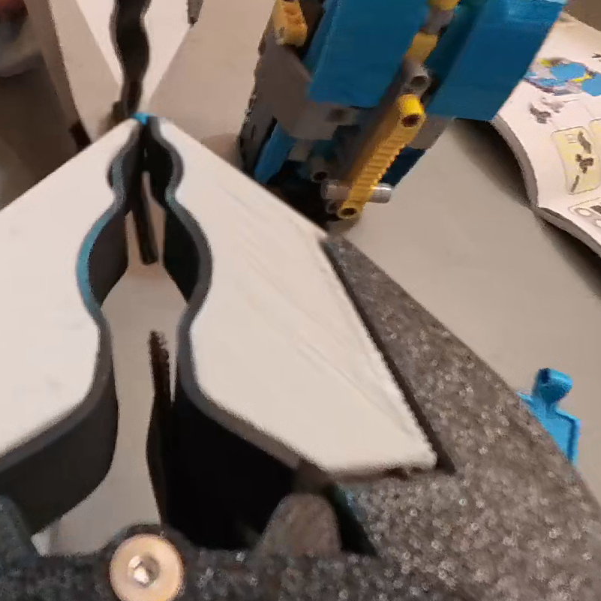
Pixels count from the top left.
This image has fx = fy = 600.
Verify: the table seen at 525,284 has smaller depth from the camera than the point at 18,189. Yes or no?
No

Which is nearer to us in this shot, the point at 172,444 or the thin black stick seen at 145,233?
The thin black stick seen at 145,233 is in front.

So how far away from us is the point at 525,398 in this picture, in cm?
24.6 centimeters, roughly.

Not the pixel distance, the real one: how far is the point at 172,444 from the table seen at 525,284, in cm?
16.5 centimeters

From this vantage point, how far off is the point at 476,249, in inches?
Maybe 11.1 inches.

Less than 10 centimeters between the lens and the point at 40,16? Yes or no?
No

